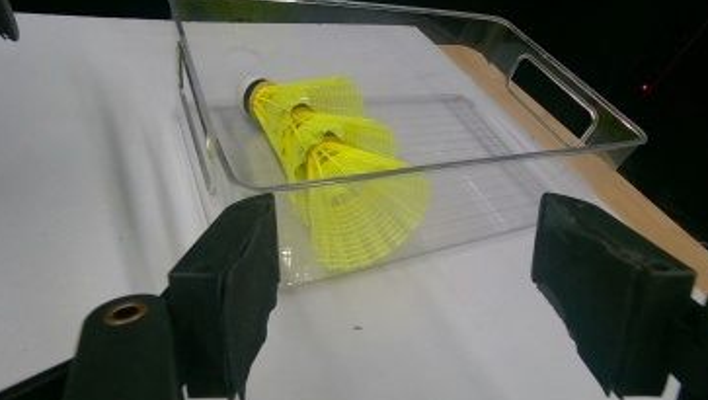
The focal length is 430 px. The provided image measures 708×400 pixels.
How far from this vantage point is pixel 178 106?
0.282 meters

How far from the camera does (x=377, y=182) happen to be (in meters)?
0.168

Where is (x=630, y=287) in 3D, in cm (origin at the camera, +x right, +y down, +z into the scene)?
(4.3, 1.4, 6.4)

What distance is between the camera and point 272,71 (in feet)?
0.969

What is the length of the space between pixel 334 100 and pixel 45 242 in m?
0.156

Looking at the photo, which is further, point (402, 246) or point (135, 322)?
point (402, 246)

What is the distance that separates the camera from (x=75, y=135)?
0.797 feet

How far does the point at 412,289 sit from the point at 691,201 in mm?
1477

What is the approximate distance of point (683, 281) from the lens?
6.2cm

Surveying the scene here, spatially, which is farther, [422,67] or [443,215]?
[422,67]

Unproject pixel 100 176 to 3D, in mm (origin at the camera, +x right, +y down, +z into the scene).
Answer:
(-134, -12, 229)

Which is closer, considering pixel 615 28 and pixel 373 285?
pixel 373 285

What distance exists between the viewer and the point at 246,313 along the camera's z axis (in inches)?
2.82

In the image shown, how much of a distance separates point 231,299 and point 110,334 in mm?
16

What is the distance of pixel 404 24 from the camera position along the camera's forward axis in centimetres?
31.1

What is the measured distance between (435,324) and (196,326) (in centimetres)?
17.3

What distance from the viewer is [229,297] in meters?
0.065

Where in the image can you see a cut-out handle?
[550,92]
